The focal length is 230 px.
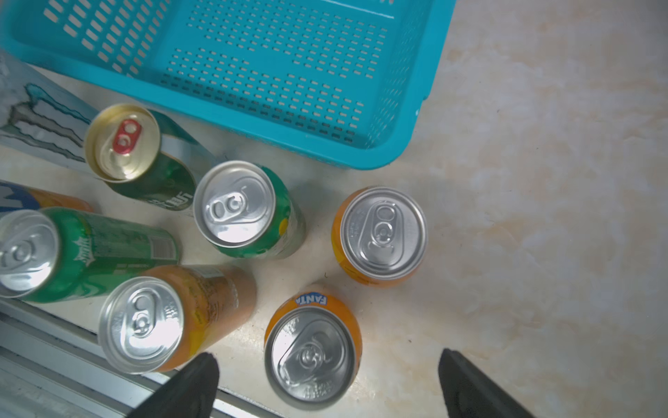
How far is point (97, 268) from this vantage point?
0.173 m

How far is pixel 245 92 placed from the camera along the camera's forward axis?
0.286 metres

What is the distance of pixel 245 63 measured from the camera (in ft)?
0.950

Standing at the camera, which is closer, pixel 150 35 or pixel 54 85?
pixel 54 85

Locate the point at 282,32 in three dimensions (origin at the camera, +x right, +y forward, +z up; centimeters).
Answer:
(-5.9, 29.3, 22.0)

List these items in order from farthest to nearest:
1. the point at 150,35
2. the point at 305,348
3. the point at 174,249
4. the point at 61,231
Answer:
1. the point at 150,35
2. the point at 174,249
3. the point at 61,231
4. the point at 305,348

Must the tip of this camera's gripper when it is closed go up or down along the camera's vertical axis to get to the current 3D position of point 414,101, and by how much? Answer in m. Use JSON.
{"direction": "up", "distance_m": 0.128}

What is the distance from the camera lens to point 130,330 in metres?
0.144

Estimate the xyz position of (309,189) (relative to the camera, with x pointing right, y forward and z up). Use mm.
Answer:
(-23, 266, 33)

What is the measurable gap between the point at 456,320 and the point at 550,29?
1.100 feet

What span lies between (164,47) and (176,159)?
0.225 metres

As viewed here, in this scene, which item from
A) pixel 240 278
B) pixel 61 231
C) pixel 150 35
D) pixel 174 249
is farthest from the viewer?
pixel 150 35

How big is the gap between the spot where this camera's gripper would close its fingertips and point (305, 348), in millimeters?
49

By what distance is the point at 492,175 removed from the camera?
25.7 cm

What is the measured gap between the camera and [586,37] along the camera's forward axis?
273 mm

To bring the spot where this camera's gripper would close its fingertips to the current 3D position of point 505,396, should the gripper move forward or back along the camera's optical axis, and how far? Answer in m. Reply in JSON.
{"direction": "back", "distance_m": 0.029}

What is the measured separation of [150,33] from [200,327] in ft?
1.073

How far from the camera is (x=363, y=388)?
0.236m

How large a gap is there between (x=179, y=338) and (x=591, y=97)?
45.0 cm

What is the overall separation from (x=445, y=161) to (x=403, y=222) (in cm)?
15.8

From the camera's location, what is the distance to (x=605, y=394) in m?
0.224

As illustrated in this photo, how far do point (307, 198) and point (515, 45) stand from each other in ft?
0.975

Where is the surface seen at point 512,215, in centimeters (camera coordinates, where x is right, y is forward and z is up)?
(19.6, 25.0, 0.5)

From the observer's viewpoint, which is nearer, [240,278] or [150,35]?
[240,278]

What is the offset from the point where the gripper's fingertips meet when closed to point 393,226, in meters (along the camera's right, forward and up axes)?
(0.039, 0.048, 0.048)

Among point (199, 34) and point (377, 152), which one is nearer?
point (377, 152)

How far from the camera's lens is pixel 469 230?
0.821 feet
